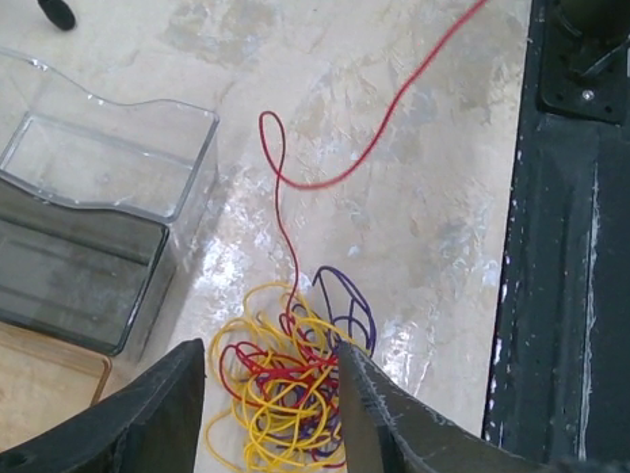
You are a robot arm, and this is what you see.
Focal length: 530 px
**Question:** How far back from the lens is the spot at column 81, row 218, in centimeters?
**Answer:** 33.7 cm

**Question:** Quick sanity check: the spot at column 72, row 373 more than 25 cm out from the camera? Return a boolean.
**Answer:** true

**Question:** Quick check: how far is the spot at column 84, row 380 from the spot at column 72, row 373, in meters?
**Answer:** 0.009 m

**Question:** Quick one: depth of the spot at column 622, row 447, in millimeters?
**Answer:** 341 mm

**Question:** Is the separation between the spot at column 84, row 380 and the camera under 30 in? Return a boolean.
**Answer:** true

